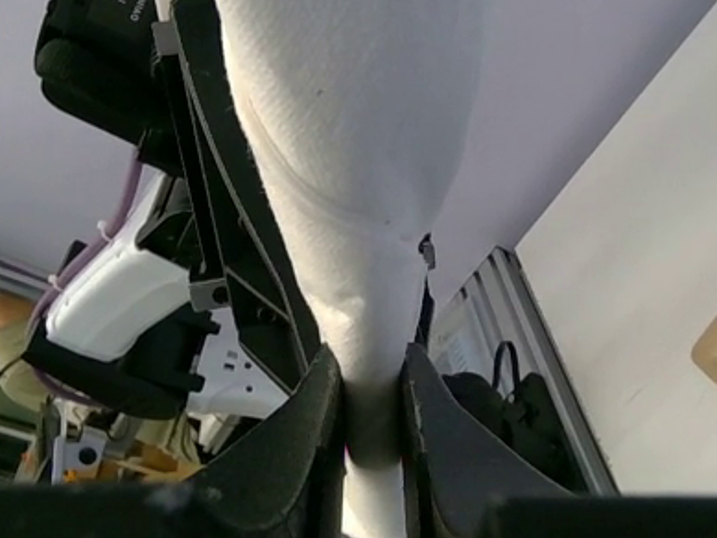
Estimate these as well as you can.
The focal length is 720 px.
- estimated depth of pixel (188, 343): 55.0 centimetres.
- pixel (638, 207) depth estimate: 69.2 centimetres.
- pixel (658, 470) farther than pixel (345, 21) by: 47.5 centimetres.
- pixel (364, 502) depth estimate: 14.5 centimetres.
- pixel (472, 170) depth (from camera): 84.0 centimetres.
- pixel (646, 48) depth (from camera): 76.2 centimetres.
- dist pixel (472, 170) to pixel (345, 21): 77.6 centimetres.
